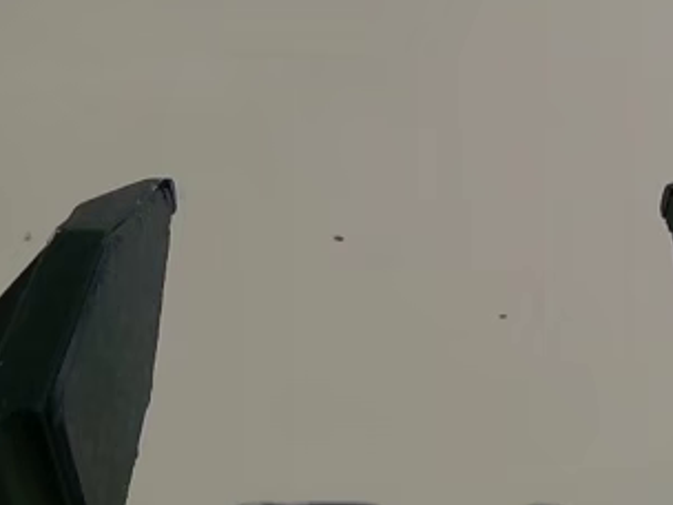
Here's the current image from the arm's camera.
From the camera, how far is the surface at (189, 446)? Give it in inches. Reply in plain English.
From where the picture was taken, the surface at (189, 446) is about 10.2 inches away.

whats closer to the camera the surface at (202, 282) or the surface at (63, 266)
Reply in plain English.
Of the surface at (202, 282) and the surface at (63, 266), the one in front from the camera's view is the surface at (63, 266).

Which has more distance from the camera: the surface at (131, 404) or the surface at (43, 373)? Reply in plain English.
In this photo, of the surface at (43, 373) and the surface at (131, 404), the more distant one is the surface at (131, 404).

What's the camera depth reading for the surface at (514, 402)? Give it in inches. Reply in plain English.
From the lens, the surface at (514, 402) is about 11.0 inches away.

